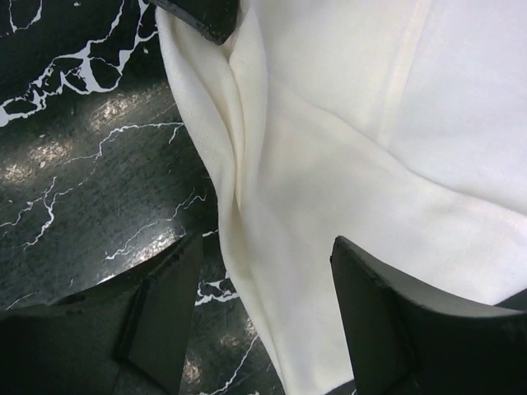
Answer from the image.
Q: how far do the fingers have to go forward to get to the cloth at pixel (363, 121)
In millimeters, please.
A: ~79 millimeters.
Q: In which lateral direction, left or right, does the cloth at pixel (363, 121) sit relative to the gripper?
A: Right.
